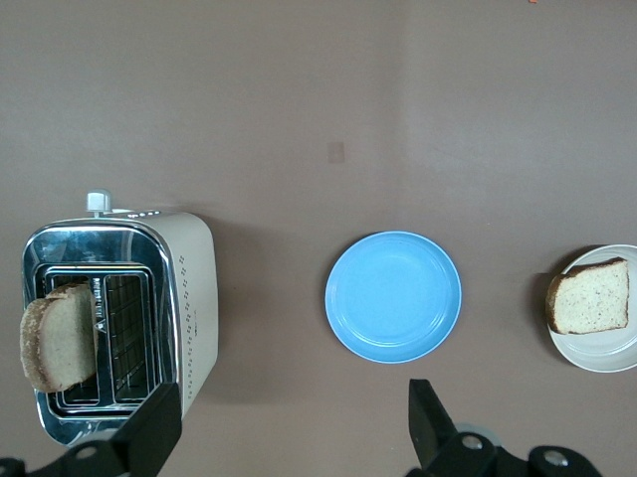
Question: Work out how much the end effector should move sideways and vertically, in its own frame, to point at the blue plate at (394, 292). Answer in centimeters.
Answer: 11.8 right; 4.8 down

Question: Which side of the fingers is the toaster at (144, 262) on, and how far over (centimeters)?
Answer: 16.6 left

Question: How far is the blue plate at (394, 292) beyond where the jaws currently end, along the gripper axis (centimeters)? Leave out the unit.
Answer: 40.6

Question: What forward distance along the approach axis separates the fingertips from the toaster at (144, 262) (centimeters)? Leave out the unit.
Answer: 22.0

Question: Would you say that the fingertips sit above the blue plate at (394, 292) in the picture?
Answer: no

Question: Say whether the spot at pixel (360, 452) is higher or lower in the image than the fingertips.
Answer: lower

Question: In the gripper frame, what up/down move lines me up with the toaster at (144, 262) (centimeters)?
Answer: 2.3 up

